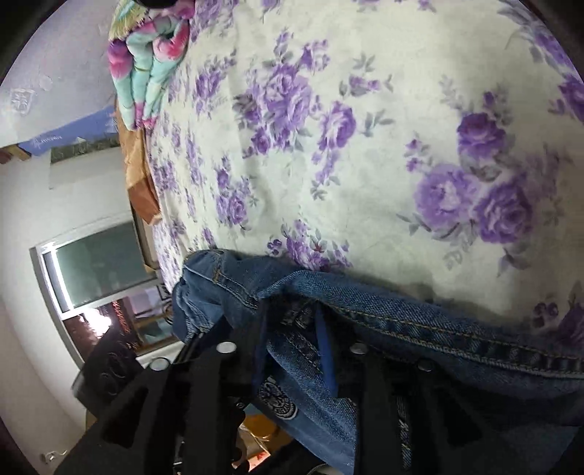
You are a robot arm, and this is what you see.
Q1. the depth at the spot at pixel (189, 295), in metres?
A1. 0.221

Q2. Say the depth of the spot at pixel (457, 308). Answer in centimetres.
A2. 6.6

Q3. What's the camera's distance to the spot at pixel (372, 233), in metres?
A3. 0.089

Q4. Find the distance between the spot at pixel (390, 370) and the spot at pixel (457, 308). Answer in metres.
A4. 0.034

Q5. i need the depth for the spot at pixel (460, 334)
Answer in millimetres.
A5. 58

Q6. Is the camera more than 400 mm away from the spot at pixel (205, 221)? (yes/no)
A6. no

